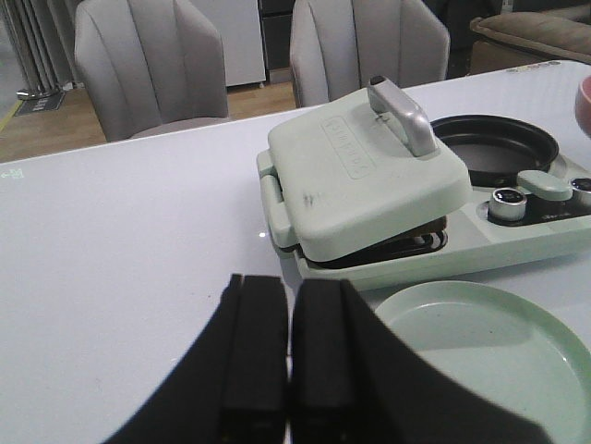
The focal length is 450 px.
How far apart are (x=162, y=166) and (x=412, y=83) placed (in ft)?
2.948

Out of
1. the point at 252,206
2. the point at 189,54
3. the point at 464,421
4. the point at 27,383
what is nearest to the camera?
the point at 464,421

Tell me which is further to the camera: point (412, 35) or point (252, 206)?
point (412, 35)

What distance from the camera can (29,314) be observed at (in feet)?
1.578

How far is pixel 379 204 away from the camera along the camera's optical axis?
1.291 feet

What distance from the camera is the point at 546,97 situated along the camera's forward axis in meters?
0.874

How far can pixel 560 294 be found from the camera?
44.5cm

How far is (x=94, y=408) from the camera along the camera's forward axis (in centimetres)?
38.1

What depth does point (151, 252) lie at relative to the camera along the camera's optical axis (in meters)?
0.556

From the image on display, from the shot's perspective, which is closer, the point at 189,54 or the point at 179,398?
the point at 179,398

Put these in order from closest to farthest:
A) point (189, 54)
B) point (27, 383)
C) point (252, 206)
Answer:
point (27, 383) < point (252, 206) < point (189, 54)

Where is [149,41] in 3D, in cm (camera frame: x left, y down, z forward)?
(50.7, -55.1, 157.1)

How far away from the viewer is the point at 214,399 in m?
0.068

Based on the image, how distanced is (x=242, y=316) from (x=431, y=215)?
329mm

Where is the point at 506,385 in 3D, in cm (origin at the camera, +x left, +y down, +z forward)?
(-16.7, 14.6, 36.3)

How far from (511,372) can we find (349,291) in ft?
1.097

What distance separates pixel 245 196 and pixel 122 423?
34.5 cm

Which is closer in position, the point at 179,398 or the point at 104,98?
the point at 179,398

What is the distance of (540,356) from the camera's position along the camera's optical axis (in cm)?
38.2

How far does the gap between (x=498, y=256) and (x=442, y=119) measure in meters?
0.253

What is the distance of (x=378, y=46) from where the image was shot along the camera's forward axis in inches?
53.93

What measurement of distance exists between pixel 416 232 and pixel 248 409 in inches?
14.81

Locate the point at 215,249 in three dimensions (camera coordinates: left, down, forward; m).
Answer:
(0.098, 0.058, 0.552)
